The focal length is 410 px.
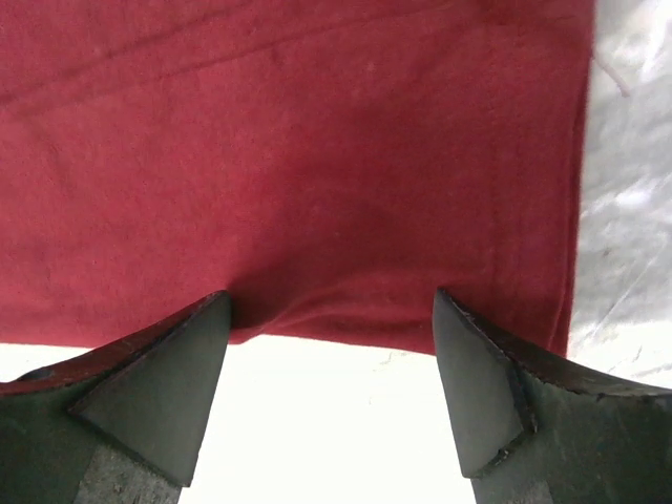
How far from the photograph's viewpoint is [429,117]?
118 mm

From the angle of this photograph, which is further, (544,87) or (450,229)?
(450,229)

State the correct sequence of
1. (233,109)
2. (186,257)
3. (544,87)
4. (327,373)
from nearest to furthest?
(544,87) < (233,109) < (186,257) < (327,373)

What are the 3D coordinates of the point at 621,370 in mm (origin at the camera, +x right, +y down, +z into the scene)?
(100, 44, 148)

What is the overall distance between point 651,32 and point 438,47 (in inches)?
1.93

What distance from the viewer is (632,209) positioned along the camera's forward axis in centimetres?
11.8

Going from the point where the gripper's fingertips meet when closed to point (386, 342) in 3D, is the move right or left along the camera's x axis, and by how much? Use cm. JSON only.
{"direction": "right", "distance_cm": 2.2}

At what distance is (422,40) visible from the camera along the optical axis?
0.108m

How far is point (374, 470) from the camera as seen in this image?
0.718ft

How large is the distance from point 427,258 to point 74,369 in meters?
0.102

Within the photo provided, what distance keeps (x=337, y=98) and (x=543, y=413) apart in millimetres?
96

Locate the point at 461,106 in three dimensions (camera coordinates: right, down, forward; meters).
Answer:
(0.032, -0.040, 0.114)

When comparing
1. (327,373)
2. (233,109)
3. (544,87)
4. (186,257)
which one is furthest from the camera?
(327,373)

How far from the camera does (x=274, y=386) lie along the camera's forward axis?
20.1 cm

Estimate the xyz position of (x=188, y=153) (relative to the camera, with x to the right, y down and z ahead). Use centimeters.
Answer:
(-5.3, -3.3, 14.0)

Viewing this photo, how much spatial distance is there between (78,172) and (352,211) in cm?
10.6

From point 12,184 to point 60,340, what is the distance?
0.080 meters

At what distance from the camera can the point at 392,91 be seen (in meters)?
0.116

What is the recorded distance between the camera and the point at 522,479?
0.075 m

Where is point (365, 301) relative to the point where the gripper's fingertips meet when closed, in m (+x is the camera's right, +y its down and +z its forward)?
(0.013, 0.000, 0.001)

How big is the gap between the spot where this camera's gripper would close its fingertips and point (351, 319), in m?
0.015

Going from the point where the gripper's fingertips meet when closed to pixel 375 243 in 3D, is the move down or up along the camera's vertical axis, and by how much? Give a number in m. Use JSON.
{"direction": "up", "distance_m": 0.021}

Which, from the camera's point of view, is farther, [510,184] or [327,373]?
[327,373]

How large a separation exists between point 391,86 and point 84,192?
0.123 m

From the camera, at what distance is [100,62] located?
13.2cm

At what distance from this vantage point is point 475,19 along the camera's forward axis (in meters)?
0.103

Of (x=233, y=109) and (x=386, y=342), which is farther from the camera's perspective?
(x=386, y=342)
